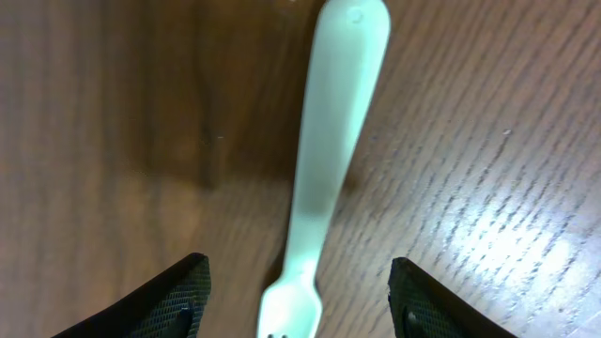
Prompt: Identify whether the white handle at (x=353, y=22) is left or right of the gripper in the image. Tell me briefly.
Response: Confirmed: right.

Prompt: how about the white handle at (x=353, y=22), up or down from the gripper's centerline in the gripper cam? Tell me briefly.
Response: Shift up.

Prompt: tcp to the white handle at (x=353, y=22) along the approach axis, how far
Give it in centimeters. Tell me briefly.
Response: The white handle at (x=353, y=22) is 3.0 cm ahead.

